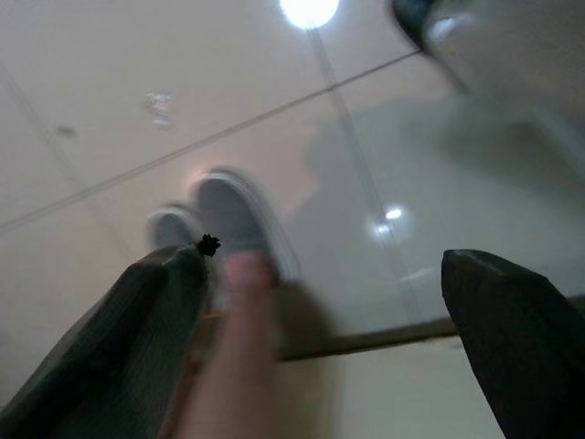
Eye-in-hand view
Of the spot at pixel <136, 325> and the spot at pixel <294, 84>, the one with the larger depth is the spot at pixel <294, 84>.
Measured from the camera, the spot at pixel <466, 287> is 88 millimeters away.
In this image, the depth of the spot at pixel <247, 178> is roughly 615 millimeters.
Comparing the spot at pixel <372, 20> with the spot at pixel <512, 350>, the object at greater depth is the spot at pixel <372, 20>.
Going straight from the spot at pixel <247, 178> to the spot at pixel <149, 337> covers 557 millimeters.
